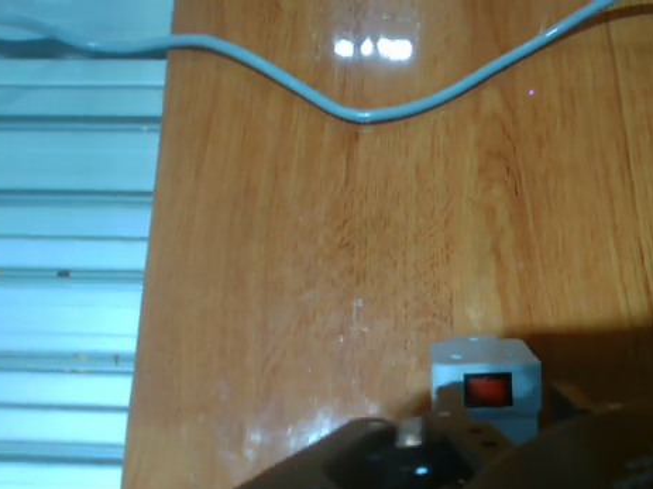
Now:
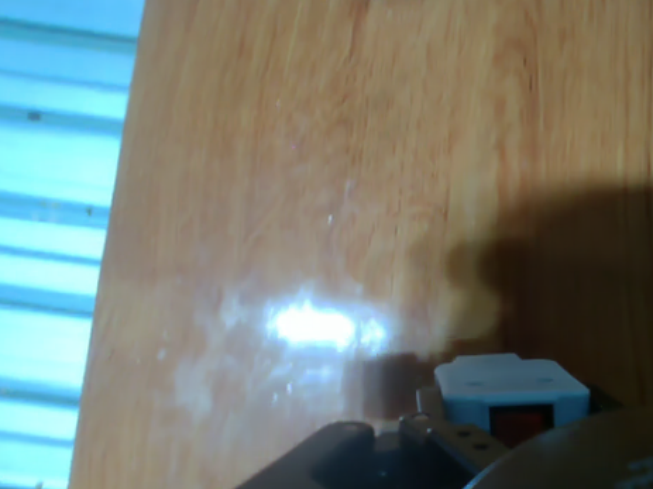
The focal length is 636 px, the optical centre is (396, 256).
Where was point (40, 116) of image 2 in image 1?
[68, 274]
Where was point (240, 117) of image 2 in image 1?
[249, 254]
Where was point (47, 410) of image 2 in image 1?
out of view
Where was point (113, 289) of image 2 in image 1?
[140, 437]
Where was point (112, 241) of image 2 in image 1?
[137, 388]
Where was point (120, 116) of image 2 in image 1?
[141, 265]
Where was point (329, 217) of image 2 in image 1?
[340, 338]
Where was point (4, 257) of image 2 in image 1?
[37, 412]
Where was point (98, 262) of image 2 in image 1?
[126, 410]
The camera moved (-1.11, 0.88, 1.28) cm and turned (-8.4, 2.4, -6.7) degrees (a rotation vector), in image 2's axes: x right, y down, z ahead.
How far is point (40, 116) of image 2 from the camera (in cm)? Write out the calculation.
Match in image 1: (68, 274)
Lens distortion: small
Corrected for the turn = (68, 274) rotated by (8.4, -2.4, 6.7) degrees = (35, 138)
Parallax in y = 138 - 116 = 22 px
Pixels from centre = 138 - 256 = -118 px
Depth = (focal length * move down - pixels from centre * move ahead) / parallax = (636 * 0.88 - (-118) * 1.28) / 22 = (559.68 - (-151.04)) / 22 = 710.72 / 22 = 32.3 cm
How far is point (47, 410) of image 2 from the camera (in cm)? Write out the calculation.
Match in image 1: out of view, so can't triangulate
Depth by eye: about 31.0 cm
